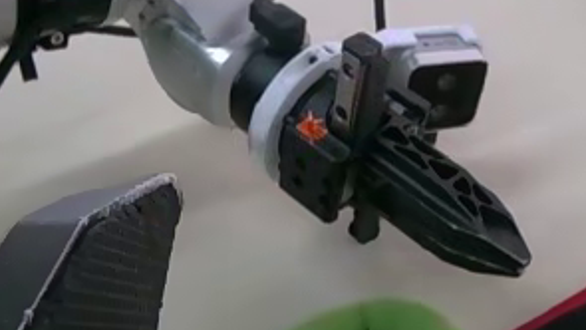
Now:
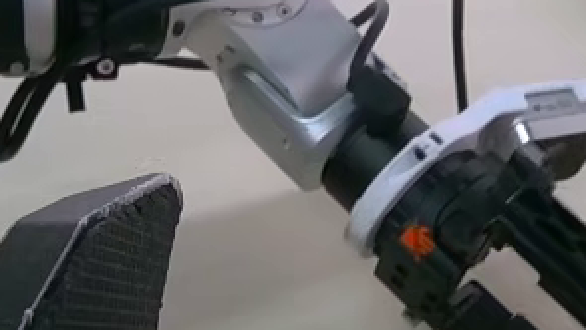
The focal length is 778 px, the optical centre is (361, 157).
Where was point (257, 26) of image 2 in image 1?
moved
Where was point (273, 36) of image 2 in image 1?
moved
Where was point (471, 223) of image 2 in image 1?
moved
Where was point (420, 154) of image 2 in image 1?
moved
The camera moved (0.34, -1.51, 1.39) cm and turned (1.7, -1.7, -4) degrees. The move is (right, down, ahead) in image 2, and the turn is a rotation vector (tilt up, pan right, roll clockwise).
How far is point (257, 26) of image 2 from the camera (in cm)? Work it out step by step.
Match in image 1: it moved, so can't triangulate
Depth by eye ~ 31.5 cm
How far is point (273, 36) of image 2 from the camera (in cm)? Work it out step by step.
Match in image 1: it moved, so can't triangulate
Depth by eye ~ 31.6 cm
